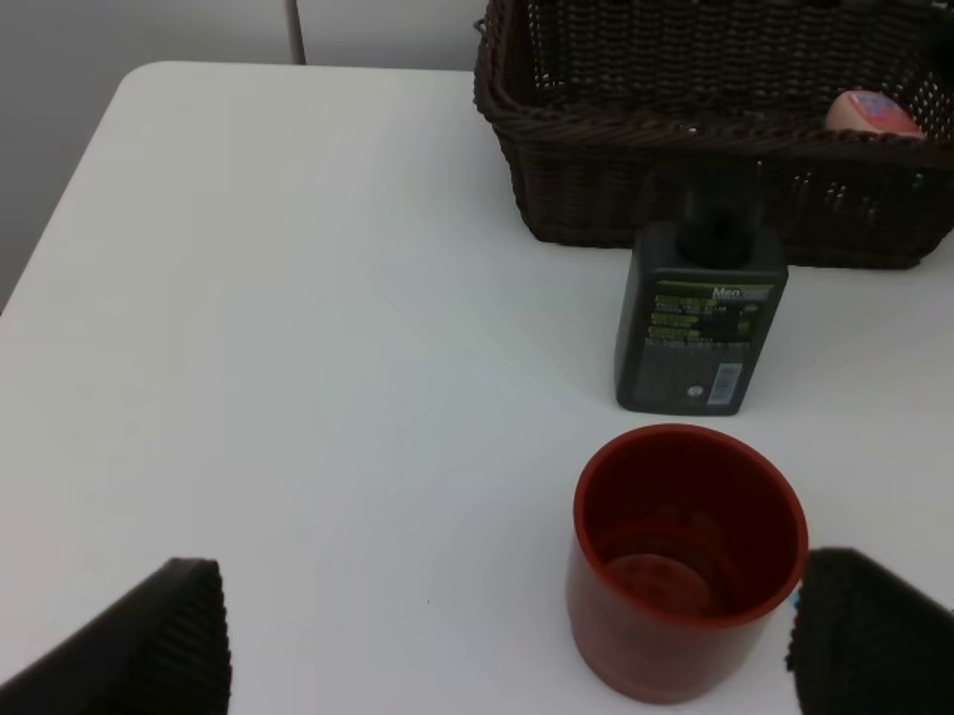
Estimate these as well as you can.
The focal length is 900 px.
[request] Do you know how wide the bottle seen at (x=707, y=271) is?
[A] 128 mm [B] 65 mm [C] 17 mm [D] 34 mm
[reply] B
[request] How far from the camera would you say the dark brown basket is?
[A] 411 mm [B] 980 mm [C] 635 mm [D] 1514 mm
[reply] C
